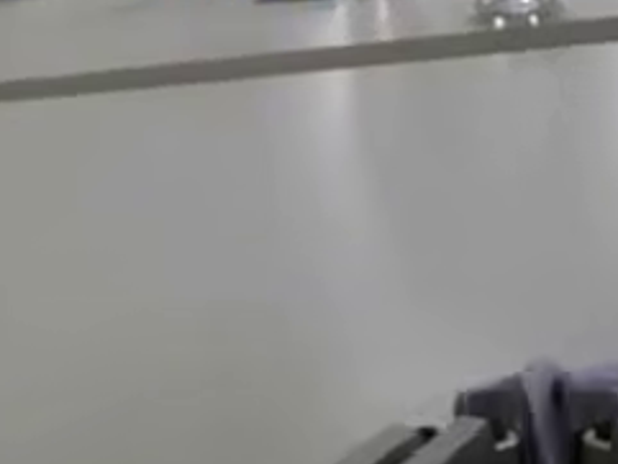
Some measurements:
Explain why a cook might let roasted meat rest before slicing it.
Resting helps the meat keep more of its juices when it is cut.
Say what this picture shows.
A blurry view of a mostly bare, pale grey shiny surface, with a darker band across the top, a shiny object at the upper right edge and part of a gripper at the lower right.
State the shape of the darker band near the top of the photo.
A long, narrow, straight strip
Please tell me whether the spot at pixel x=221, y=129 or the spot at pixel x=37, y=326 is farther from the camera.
the spot at pixel x=221, y=129
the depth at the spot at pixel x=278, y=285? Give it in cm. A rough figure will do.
34 cm
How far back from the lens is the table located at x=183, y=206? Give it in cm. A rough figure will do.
42 cm
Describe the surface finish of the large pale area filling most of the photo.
It looks smooth and slightly glossy, with soft streaks of reflected light.
